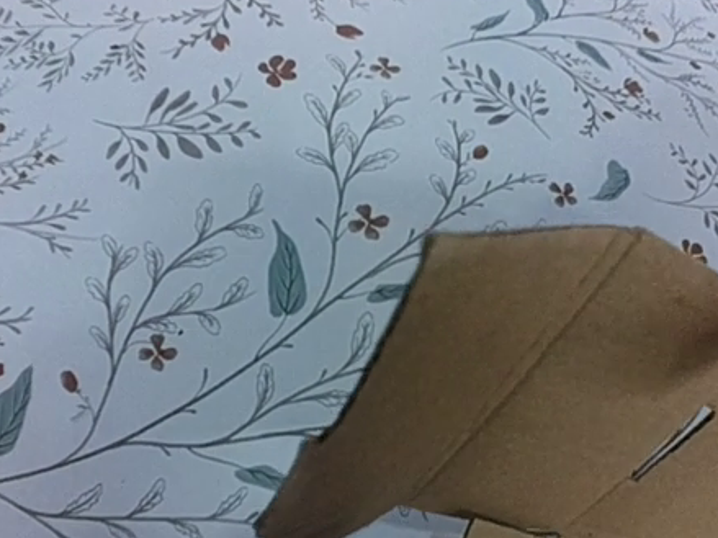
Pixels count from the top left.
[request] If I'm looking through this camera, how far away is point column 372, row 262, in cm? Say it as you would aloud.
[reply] twenty centimetres
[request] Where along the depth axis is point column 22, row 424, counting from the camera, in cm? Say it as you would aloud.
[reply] sixteen centimetres
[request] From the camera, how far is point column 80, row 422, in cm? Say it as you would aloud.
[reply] sixteen centimetres
